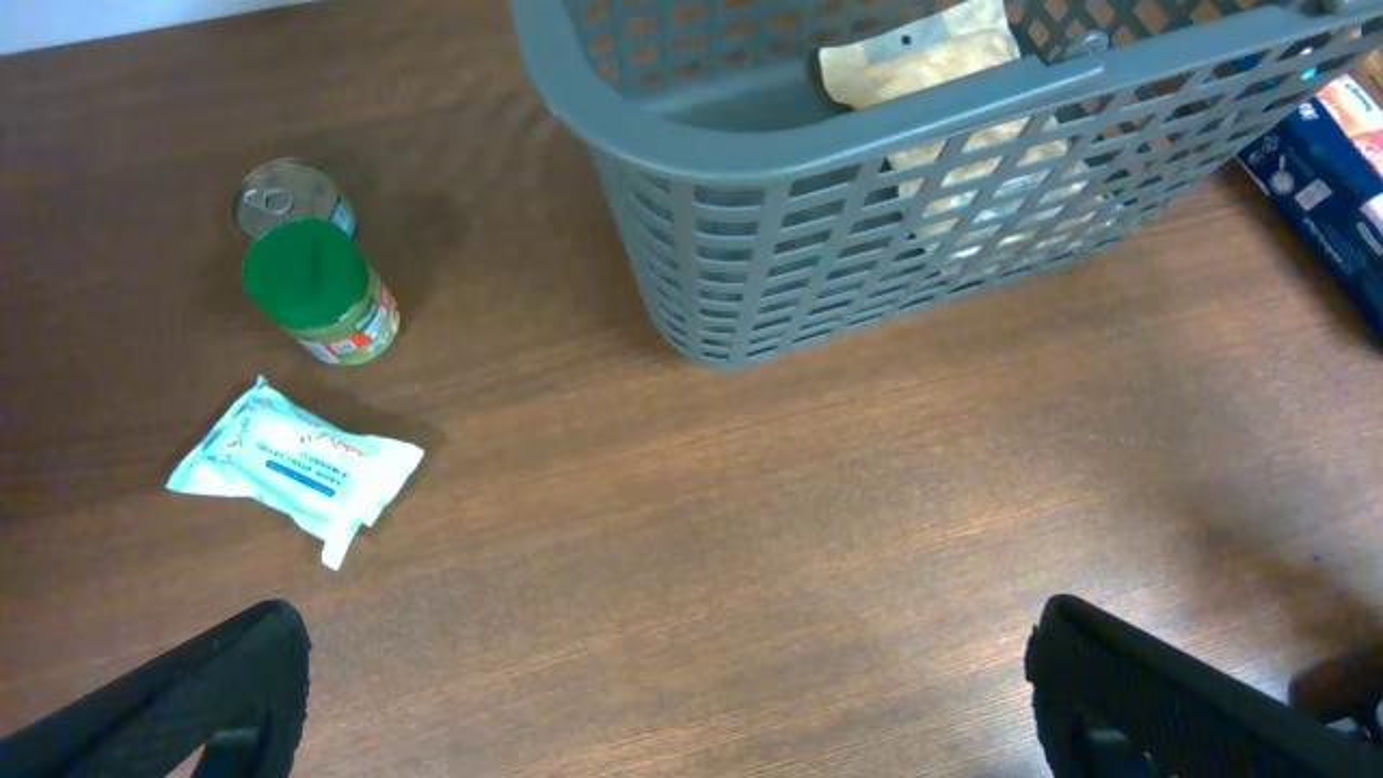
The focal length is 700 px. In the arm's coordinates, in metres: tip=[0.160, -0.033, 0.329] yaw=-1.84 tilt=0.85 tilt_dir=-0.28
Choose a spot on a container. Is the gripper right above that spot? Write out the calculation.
Container: pixel (314, 284)
Going straight down, the gripper lands at: (682, 673)
Error right in the image ≈ -0.222 m
Error up in the image ≈ 0.211 m
Image right, in the arm's axes = (cos(yaw), sin(yaw)) = (cos(-1.84), sin(-1.84)) = (-0.266, -0.964)
Image up, in the arm's axes = (-sin(yaw), cos(yaw)) = (0.964, -0.266)
Move = error right × image right + error up × image up = -0.222 × (-0.266, -0.964) + 0.211 × (0.964, -0.266) = (0.262, 0.158) m
New position = tip + move = (0.160, -0.033) + (0.262, 0.158) = (0.422, 0.125) m
Length of the move = √(0.262² + 0.158²) = 0.306 m
Lined up (within 0.02 m)? 0.306 ≥ 0.02, so no
